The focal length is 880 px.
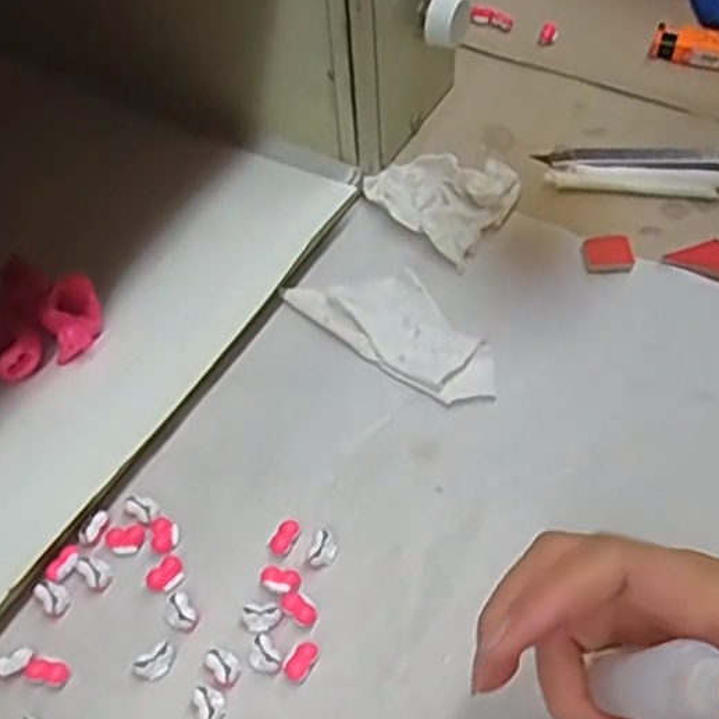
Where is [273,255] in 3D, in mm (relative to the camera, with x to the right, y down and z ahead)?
(-40, -48, 423)

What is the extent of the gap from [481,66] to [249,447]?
0.919 ft

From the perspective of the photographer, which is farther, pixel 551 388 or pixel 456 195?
pixel 456 195

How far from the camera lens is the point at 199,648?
1.034ft

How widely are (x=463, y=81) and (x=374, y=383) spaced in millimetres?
211

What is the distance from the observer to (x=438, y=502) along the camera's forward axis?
34.5 cm

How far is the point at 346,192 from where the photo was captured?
43.3 centimetres

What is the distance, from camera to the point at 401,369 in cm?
38.7

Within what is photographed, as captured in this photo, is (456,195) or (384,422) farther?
(456,195)

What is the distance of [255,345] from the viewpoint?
15.92 inches

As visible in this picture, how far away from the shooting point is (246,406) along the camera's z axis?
0.383 m

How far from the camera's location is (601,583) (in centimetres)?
21.2

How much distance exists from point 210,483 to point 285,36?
20.5 centimetres

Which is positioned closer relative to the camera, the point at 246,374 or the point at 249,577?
the point at 249,577

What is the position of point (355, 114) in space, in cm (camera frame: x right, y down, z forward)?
(-0.2, -11.4, 42.5)

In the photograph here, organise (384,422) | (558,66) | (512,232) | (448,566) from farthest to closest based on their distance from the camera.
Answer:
(558,66) > (512,232) > (384,422) > (448,566)

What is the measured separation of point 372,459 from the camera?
0.360 m

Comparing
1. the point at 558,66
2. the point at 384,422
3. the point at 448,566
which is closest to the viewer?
the point at 448,566

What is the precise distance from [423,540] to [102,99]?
0.304 metres

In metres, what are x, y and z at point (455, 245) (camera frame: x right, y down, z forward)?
(0.046, -0.054, 0.424)

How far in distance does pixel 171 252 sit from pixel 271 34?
110 millimetres

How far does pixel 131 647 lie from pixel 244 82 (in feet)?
0.890

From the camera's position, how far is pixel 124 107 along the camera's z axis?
487 millimetres
